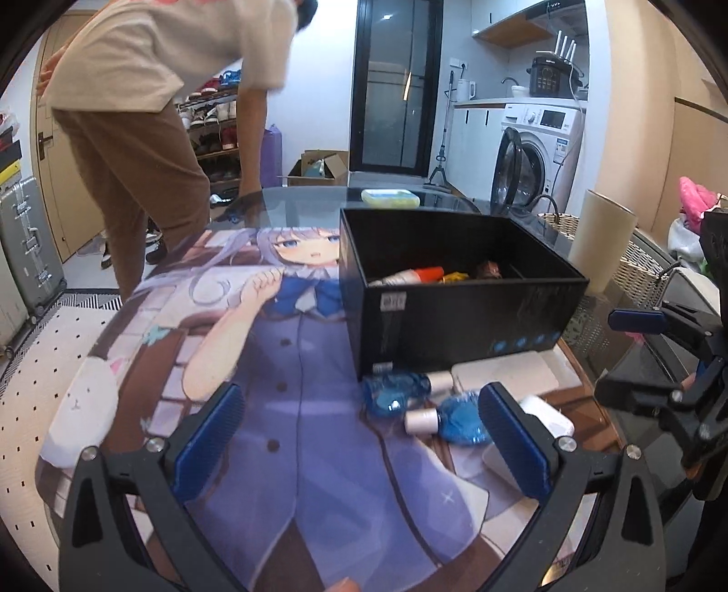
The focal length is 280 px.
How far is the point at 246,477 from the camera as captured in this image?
0.118 m

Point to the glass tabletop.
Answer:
(300,198)

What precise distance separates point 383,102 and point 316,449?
2780mm

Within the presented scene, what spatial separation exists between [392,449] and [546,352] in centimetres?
16.2

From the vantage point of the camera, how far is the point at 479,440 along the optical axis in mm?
138

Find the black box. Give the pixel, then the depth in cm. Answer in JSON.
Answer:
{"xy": [460, 292], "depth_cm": 14.5}

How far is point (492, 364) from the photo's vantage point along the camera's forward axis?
0.184 m

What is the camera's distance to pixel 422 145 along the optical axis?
2.375 metres

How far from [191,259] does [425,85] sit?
2734 mm

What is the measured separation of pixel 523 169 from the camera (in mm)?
991

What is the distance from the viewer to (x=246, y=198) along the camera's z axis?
19.75 inches

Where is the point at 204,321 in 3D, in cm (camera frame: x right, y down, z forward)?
(-13.5, 1.6, 21.2)

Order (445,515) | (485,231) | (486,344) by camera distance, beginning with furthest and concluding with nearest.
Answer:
(485,231) → (486,344) → (445,515)

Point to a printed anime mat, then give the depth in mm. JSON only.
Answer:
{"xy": [273, 364], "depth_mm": 184}

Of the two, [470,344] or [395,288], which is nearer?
[395,288]

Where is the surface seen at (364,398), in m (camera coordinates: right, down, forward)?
(0.001, 0.059, 0.168)

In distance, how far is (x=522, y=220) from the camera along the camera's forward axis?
52.8 cm

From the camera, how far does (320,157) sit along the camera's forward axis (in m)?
1.674

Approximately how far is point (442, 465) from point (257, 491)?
101 millimetres

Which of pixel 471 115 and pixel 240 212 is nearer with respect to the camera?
pixel 240 212
